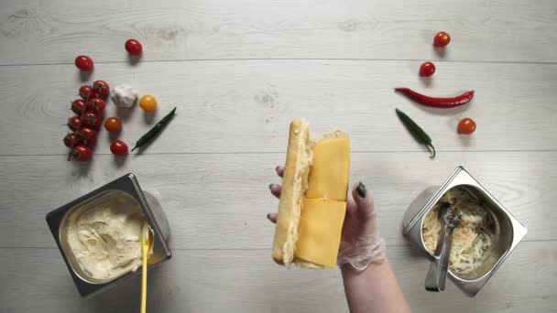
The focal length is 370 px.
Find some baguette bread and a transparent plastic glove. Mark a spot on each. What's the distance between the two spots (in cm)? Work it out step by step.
Baguette bread: pixel (312, 199), depth ≈ 64.3 cm
Transparent plastic glove: pixel (353, 229), depth ≈ 72.6 cm
Offset in the image plane ≈ 11.0 cm
Depth offset = 72.6 - 64.3 = 8.3 cm
Straight-line distance = √(offset in the image plane² + depth offset²) = √(11.0² + 8.3²) = 13.8 cm
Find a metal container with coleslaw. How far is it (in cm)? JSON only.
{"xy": [471, 232], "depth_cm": 75.2}
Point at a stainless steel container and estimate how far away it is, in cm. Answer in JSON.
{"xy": [494, 208], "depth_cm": 72.2}
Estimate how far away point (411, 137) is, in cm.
87.0
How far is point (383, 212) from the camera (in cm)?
86.0
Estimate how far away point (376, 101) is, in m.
0.88
